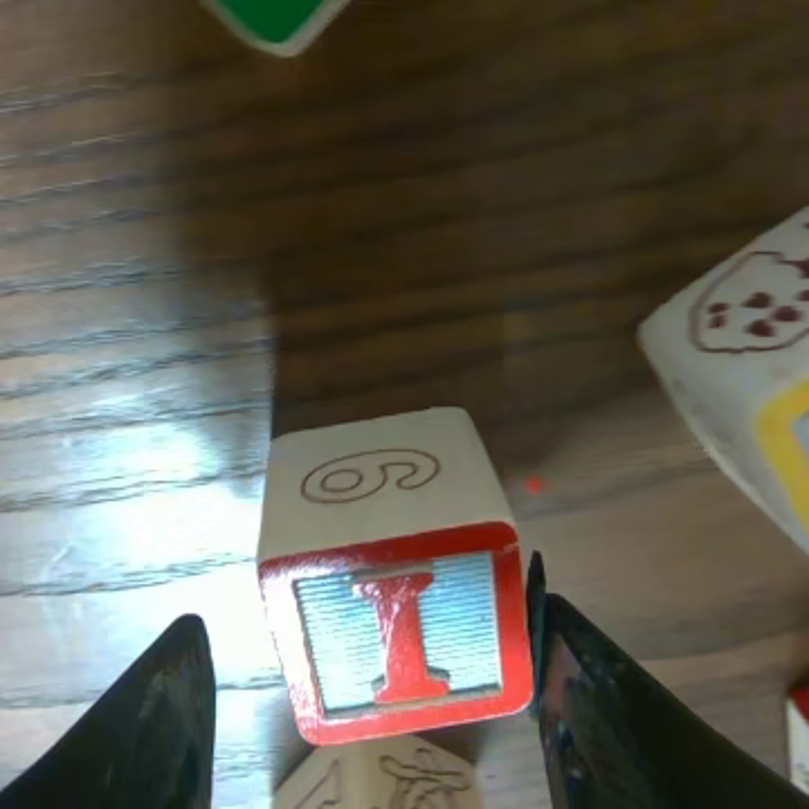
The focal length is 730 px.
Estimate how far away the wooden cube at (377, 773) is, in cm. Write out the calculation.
Actual size ≈ 3.3 cm
Edges: (293, 773), (473, 773)
Size in pixels = 473 − 293 = 180 px
Distance from the camera = focal length × actual size / size in pixels = 730 × 3.3 / 180 = 13.4 cm
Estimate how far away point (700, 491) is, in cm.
11.7
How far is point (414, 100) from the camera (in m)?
0.092
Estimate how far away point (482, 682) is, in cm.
8.8
